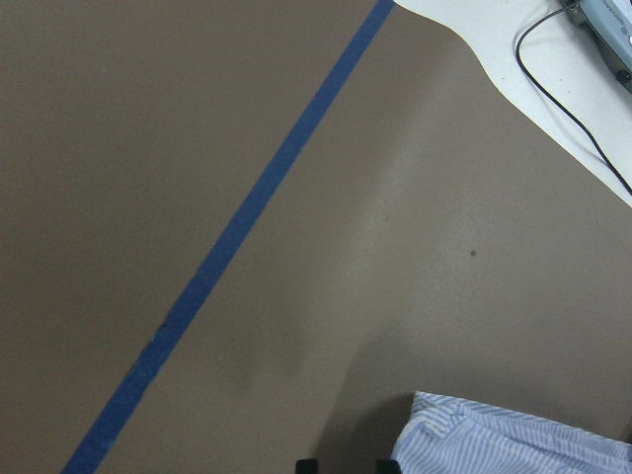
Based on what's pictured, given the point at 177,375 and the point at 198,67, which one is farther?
the point at 198,67

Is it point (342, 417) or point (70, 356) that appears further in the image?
point (342, 417)

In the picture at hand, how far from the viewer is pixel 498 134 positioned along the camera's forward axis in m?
0.298

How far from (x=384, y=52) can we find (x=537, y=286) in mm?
170

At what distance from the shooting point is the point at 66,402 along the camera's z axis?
0.170m

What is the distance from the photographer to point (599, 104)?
20.97 inches

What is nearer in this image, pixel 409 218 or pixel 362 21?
pixel 409 218

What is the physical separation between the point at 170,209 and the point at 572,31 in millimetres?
555

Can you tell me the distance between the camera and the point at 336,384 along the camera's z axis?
214mm

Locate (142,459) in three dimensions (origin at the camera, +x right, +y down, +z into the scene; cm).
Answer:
(-6.7, 8.4, 17.6)

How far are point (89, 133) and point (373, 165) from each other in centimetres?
14.0

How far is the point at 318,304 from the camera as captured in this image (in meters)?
0.220

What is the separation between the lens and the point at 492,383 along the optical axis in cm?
25.0

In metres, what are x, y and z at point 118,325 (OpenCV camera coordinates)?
(-0.079, 0.034, 0.183)

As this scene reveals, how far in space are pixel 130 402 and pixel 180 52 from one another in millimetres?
160

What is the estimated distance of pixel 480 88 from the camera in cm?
30.1

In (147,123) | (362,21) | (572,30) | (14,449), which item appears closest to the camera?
(14,449)

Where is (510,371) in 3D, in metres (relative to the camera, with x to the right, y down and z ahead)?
(0.108, 0.074, 0.257)

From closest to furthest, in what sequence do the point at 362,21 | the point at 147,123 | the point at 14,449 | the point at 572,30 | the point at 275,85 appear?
the point at 14,449, the point at 147,123, the point at 275,85, the point at 362,21, the point at 572,30

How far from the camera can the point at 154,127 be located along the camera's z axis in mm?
208

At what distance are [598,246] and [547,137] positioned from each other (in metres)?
0.082

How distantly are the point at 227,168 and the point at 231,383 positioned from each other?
0.321 feet

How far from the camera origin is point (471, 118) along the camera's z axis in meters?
0.292
